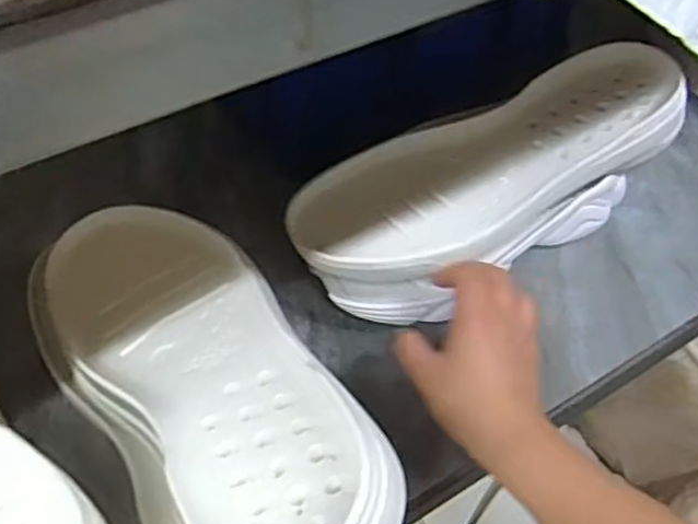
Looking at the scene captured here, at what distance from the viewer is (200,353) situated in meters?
0.414

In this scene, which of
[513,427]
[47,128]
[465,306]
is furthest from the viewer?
[465,306]

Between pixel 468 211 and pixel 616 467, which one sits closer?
pixel 468 211

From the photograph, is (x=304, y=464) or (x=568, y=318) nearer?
(x=304, y=464)

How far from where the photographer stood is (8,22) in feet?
0.424

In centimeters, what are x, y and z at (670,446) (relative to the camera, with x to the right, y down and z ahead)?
(51.0, 29.4, 115.4)

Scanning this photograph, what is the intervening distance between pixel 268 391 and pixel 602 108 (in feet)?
1.081

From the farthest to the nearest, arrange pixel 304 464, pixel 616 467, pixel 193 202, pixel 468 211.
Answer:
pixel 616 467, pixel 193 202, pixel 468 211, pixel 304 464

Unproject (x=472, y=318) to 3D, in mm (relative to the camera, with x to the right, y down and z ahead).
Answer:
(76, 35, 454)

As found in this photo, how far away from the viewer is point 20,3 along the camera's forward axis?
0.128 m

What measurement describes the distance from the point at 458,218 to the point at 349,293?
0.094 metres

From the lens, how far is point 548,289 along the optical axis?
0.572m

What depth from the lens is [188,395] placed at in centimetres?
39.5

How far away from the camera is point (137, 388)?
0.415 meters

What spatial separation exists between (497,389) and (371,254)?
0.433 feet

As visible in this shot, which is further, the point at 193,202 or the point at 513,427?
the point at 193,202

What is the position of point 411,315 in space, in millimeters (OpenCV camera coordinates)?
(45, 38, 530)

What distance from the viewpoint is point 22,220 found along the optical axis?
2.038ft

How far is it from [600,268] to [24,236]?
459 millimetres

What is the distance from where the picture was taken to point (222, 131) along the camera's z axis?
69.3 centimetres

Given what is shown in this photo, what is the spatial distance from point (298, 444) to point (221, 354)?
0.083 metres

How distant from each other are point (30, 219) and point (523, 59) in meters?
0.440

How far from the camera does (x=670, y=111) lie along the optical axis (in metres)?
0.520
